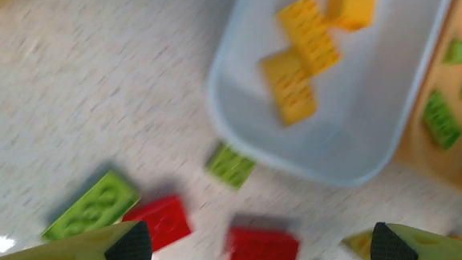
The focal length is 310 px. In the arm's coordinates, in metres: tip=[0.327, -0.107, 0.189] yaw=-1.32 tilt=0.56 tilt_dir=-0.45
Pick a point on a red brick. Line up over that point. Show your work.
Red brick: at (261, 249)
Spot straight below the gripper: (181, 154)
Gap right in the image ≈ 0.062 m
Gap up in the image ≈ -0.083 m
Image right, in the arm's axes = (cos(yaw), sin(yaw)) = (cos(-1.32), sin(-1.32)) = (0.248, -0.969)
Image up, in the arm's axes = (-sin(yaw), cos(yaw)) = (0.969, 0.248)
Move = gap right · image right + gap up · image up = 0.062 · (0.248, -0.969) + (-0.083) · (0.969, 0.248) = (-0.065, -0.081) m
New position = tip + move = (0.327, -0.107) + (-0.065, -0.081) = (0.262, -0.188) m
Length of the move = √((-0.065)² + (-0.081)²) = 0.104 m
Lined up before the move (within 0.02 m)? 0.104 ≥ 0.02, so no
